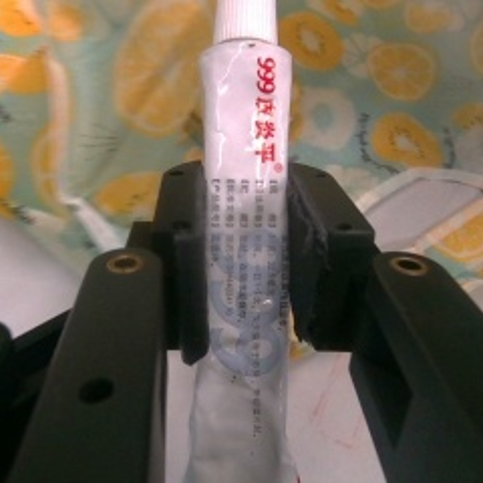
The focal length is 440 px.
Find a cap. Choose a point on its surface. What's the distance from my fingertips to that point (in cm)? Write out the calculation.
Where the fingertips would meet: at (232, 222), depth ≈ 10.8 cm
Cap: at (250, 23), depth ≈ 9.1 cm
Ahead = object depth - fingertip depth = 9.1 - 10.8 = -1.7 cm
Right of the fingertips ≈ 0.3 cm
Down from the fingertips ≈ -4.1 cm
Total distance = √(ahead² + right² + down²) = √((-1.7)² + 0.3² + (-4.1)²) = 4.4 cm
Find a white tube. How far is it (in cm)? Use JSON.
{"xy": [238, 439], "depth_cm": 9.0}
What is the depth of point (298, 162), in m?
0.261
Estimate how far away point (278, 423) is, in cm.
9.1
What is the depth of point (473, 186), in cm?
27.8
